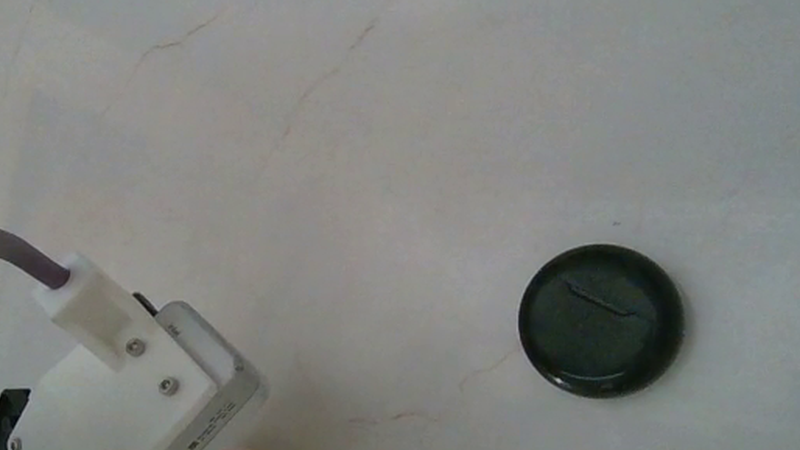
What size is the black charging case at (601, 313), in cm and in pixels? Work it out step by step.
Real size ≈ 4.8 cm
Opposite edges: (601, 245), (601, 397)
Size in the image = 397 - 245 = 152 px
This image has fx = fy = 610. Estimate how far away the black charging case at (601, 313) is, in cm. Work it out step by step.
Depth = focal length * real size / size in the image = 610 * 4.8 / 152 = 19.3 cm
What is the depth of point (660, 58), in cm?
20.4
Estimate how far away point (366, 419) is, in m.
0.260
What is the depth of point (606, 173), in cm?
21.0
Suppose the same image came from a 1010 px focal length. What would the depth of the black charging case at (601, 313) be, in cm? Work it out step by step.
Depth = focal length * real size / size in the image = 1010 * 4.8 / 152 = 31.9 cm
